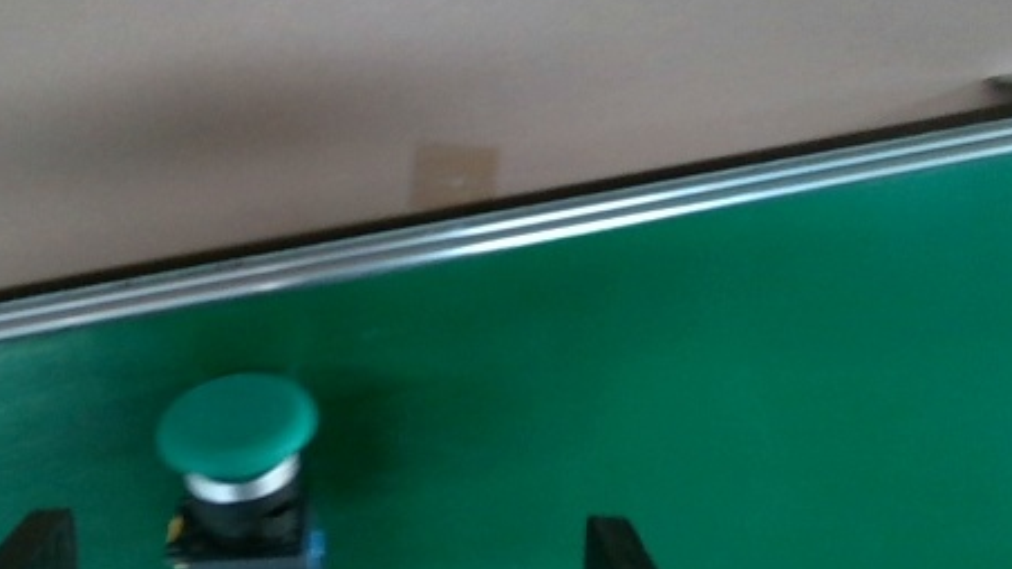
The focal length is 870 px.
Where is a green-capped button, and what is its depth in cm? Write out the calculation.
Position in the image: (233, 426)
Opposite edges: (160, 427), (316, 427)
Size in the image = 316 - 160 = 156 px
Real size ~ 4.1 cm
Depth = focal length * real size / size in the image = 870 * 4.1 / 156 = 22.9 cm
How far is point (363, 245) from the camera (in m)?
0.243
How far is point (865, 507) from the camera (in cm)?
25.9
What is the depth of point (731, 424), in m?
0.247
